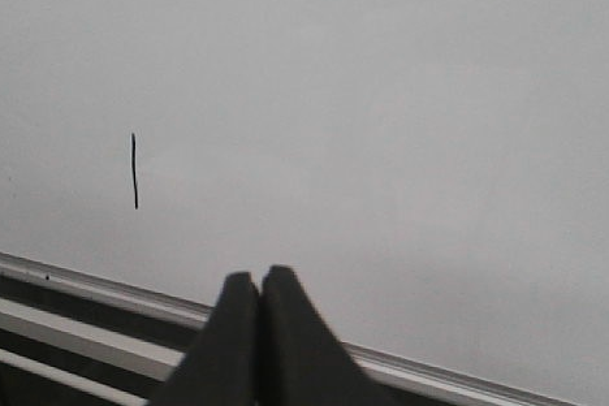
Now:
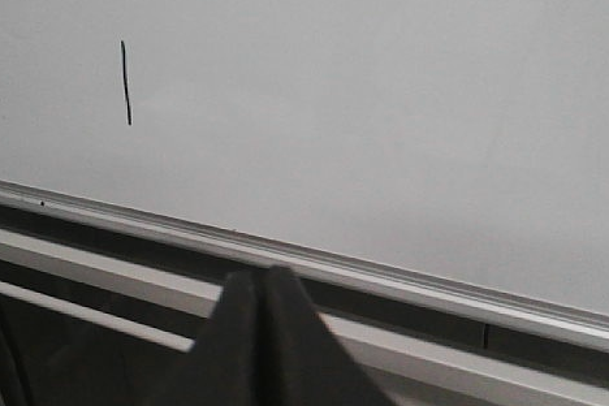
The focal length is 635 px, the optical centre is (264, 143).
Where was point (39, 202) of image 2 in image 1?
[44, 276]
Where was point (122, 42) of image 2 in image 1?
[133, 134]
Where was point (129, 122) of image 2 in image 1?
[136, 206]
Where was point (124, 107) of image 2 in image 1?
[131, 192]
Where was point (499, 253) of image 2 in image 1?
[481, 343]
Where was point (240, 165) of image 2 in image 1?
[239, 251]
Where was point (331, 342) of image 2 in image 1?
on the gripper
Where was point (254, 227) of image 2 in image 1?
hidden
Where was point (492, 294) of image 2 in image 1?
[475, 382]
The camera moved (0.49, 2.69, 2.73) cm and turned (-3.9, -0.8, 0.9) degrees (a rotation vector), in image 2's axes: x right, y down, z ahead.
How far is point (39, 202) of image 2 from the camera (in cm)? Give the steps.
In image 1: (44, 276)
Lens distortion: small
With the camera's turn undone = (44, 276) rotated by (3.9, 0.8, -0.9) degrees = (58, 234)
Disparity in y = 234 − 202 = 32 px
Pixels from centre = 234 − 143 = 91 px
Depth = (focal length × move down − pixels from centre × move ahead) / disparity = (635 × 2.69 − 91 × 2.73) / 32 = (1708.15 − 248.43) / 32 = 1459.72 / 32 = 45.6 cm
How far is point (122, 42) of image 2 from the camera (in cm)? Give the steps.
In image 1: (133, 134)
Lens distortion: small
With the camera's turn undone = (133, 134) rotated by (3.9, 0.8, -0.9) degrees = (141, 93)
Disparity in y = 93 − 42 = 51 px
Pixels from centre = 93 − 143 = -50 px
Depth = (focal length × move down − pixels from centre × move ahead) / disparity = (635 × 2.69 − (-50) × 2.73) / 51 = (1708.15 − (-136.5)) / 51 = 1844.65 / 51 = 36.2 cm
